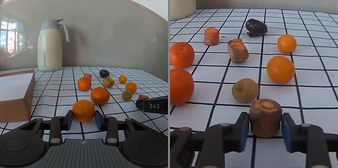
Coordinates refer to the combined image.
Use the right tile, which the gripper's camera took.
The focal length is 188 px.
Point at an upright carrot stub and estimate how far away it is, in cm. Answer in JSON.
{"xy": [265, 117], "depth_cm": 13.8}
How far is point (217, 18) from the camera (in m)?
0.454
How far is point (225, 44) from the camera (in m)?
0.330
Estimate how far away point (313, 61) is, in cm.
28.9
